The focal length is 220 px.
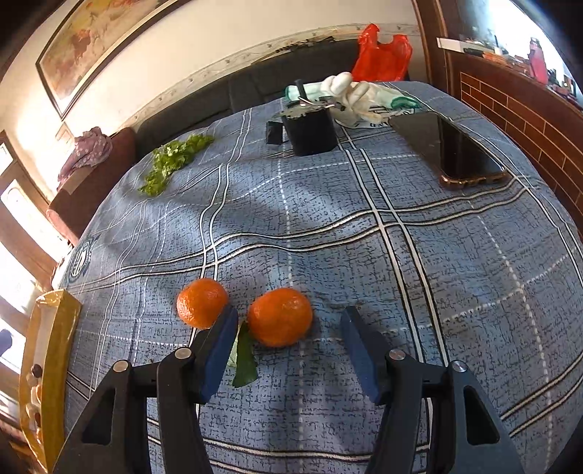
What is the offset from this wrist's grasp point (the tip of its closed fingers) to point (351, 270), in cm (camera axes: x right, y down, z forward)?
(4.0, -2.5, 1.2)

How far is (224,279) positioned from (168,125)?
5.177 feet

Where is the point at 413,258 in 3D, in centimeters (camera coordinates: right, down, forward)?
(8.1, 0.4, 12.8)

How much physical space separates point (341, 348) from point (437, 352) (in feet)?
0.18

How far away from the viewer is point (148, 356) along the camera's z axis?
150 millimetres

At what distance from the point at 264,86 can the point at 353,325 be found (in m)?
1.39

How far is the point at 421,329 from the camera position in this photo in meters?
0.10

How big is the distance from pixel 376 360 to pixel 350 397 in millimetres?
38

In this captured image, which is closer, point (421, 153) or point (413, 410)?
point (413, 410)

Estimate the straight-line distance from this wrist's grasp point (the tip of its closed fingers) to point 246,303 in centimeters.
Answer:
3.5

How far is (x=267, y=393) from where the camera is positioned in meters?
0.11

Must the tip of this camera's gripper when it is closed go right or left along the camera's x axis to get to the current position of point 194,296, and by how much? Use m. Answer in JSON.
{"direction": "left", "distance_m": 0.063}

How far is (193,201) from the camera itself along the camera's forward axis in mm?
253

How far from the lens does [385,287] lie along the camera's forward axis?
0.415ft

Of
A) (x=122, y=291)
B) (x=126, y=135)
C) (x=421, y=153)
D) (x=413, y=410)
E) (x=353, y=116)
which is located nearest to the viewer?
(x=413, y=410)

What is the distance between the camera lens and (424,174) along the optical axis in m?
0.17

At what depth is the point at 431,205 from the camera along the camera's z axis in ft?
0.48

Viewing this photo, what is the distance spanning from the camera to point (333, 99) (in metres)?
0.22

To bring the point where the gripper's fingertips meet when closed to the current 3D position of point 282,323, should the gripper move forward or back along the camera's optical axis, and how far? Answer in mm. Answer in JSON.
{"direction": "back", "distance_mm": 20}

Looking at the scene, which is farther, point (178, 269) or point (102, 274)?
point (102, 274)

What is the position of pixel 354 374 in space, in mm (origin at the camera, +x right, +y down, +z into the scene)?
(34, 64, 100)

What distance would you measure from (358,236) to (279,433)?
0.451ft

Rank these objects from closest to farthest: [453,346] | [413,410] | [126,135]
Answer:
[413,410]
[453,346]
[126,135]

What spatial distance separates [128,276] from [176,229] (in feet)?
0.28

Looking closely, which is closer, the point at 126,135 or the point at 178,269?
the point at 178,269

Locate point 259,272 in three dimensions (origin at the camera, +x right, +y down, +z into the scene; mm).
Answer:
(-20, 14, 155)

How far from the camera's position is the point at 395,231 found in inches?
5.65
